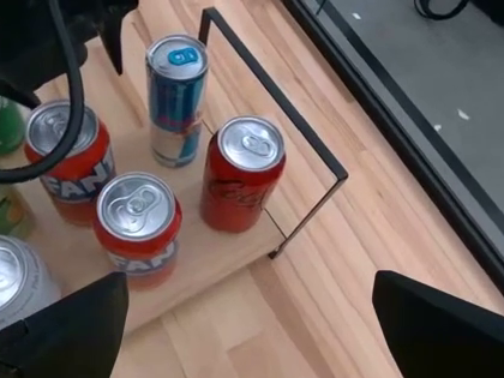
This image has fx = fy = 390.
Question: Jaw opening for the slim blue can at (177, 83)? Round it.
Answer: 5 cm

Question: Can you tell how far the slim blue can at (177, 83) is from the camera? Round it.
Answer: 32 cm

